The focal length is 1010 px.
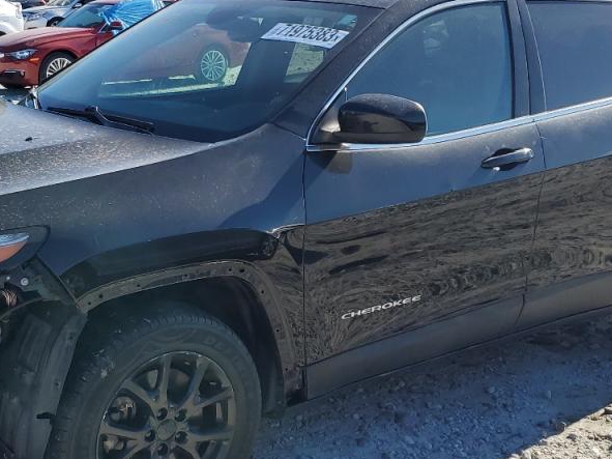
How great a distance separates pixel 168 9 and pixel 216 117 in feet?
4.35

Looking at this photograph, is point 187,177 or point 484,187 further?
point 484,187

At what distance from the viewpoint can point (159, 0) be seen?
2143 cm

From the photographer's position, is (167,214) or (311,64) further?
(311,64)

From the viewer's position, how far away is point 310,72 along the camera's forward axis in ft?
12.3

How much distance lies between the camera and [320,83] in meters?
3.68

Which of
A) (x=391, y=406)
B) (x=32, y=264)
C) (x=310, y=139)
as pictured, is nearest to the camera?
(x=32, y=264)

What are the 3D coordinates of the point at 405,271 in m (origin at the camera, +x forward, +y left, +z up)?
(3.80, -0.37, -0.16)

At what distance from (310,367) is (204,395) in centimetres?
43

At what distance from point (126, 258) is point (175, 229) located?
197 mm

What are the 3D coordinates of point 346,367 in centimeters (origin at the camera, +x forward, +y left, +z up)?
(374, -15, -51)

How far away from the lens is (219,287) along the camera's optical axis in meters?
3.45

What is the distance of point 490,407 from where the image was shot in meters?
4.63

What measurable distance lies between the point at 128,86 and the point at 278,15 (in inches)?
27.0

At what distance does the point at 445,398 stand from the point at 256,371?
4.92 ft

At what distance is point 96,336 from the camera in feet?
10.2

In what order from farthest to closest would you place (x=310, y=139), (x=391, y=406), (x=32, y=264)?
(x=391, y=406), (x=310, y=139), (x=32, y=264)

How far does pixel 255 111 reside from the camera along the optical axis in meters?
3.65

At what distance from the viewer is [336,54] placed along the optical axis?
3.77 metres

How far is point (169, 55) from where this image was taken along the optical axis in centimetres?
431

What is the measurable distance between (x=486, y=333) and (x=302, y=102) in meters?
1.31

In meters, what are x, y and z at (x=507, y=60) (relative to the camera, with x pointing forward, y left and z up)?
(4.26, -0.83, 0.70)
